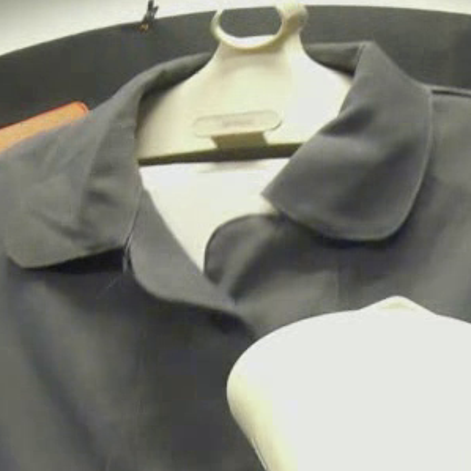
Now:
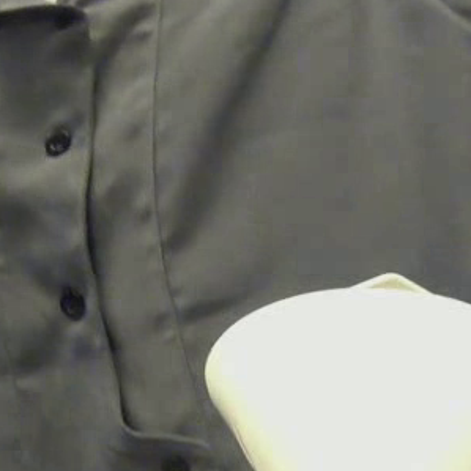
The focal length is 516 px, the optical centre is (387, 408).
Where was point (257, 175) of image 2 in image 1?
out of view
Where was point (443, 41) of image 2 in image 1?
out of view
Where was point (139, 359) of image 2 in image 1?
out of view
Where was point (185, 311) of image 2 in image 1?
out of view
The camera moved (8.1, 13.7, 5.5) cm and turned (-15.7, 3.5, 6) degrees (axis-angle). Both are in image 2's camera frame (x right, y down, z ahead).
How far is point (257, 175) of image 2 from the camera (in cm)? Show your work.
Match in image 1: out of view, so can't triangulate
Depth ≈ 22.0 cm
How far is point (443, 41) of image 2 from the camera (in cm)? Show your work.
Match in image 1: out of view, so can't triangulate
Depth ≈ 18.4 cm
